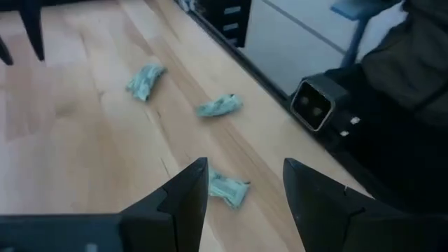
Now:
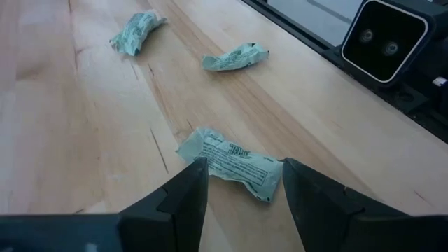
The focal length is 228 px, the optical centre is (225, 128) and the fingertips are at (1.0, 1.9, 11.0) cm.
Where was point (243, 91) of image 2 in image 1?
[224, 132]
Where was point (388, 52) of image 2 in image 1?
[315, 113]
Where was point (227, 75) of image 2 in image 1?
[213, 119]
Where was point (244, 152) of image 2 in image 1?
[224, 177]
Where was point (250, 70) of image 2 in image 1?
[230, 115]
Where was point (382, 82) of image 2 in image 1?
[314, 130]
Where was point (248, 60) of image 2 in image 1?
[228, 108]
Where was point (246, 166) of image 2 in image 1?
[225, 187]
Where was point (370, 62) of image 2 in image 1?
[307, 117]
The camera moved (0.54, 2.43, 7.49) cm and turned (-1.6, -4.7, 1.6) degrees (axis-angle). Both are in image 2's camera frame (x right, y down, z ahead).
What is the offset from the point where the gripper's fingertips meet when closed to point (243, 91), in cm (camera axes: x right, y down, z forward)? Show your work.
Same point in image 1: (224, 132)
Lens distortion: small
With the camera's turn undone = (224, 132) rotated by (1.6, 4.7, -1.6) degrees = (243, 125)
Parallax in y = 125 - 91 = 34 px
Pixels from centre = 125 - 128 = -3 px
Depth = (focal length · move down - pixels from centre · move ahead) / parallax = (228 · 2.43 - (-3) · 7.49) / 34 = (554.04 - (-22.47)) / 34 = 576.51 / 34 = 17.0 cm
Right of the camera = (x - centre x) · depth / focal length = (243 - 225) · 17.0 / 228 = 1.3 cm
Down from the camera = (y - centre y) · depth / focal length = (91 - 128) · 17.0 / 228 = -2.8 cm
Offset = (right, down, depth) - fingertips = (1.3, -2.8, 17.0) - (1.0, 1.9, 11.0) = (0.3, -4.7, 6.0) cm
Between the fingers? no
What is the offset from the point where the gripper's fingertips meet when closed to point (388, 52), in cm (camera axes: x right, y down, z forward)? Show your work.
Same point in image 1: (315, 113)
Lens distortion: small
With the camera's turn undone = (315, 113) rotated by (1.6, 4.7, -1.6) degrees = (337, 103)
Parallax in x = 337 - 388 = -51 px
Pixels from centre = 337 - 225 = 112 px
Depth = (focal length · move right - pixels from centre · move ahead) / parallax = (228 · 0.54 - 112 · 7.49) / (-51) = (123.12 - 838.88) / (-51) = -715.76 / (-51) = 14.0 cm
Right of the camera ≈ 10.1 cm
Down from the camera ≈ -4.8 cm
Offset = (right, down, depth) - fingertips = (10.1, -4.8, 14.0) - (1.0, 1.9, 11.0) = (9.1, -6.7, 3.0) cm
Between the fingers? no
